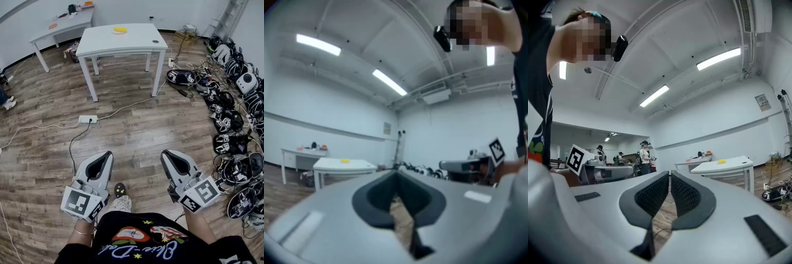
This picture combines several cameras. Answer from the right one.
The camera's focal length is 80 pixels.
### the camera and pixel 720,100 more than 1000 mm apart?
Yes

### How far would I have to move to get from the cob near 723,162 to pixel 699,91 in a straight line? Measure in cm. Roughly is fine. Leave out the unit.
267

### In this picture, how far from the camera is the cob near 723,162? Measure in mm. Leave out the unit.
926

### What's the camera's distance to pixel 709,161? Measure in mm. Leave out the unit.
2349

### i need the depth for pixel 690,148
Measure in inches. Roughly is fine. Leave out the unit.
115

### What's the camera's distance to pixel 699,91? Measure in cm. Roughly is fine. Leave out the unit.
256

